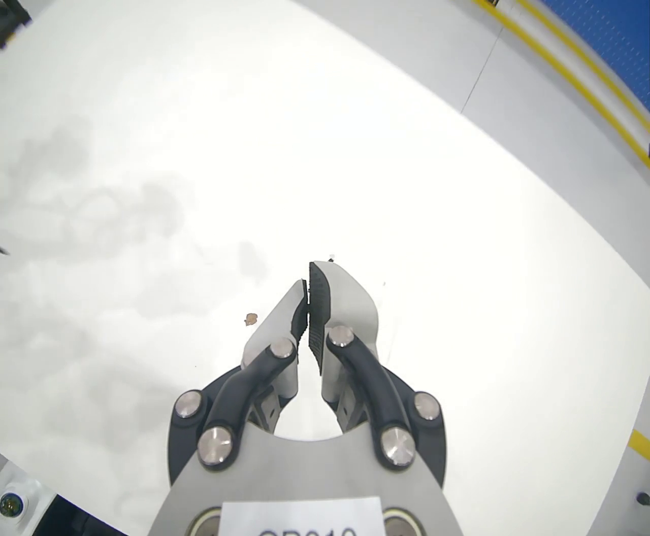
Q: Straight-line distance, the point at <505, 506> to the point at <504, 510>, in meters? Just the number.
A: 0.006
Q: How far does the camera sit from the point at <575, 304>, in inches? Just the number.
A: 12.2
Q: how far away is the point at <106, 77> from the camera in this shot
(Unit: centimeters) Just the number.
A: 25.2
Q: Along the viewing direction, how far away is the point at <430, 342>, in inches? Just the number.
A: 10.8
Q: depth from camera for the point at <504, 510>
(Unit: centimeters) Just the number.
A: 26.0
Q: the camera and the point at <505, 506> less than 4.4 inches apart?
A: nope
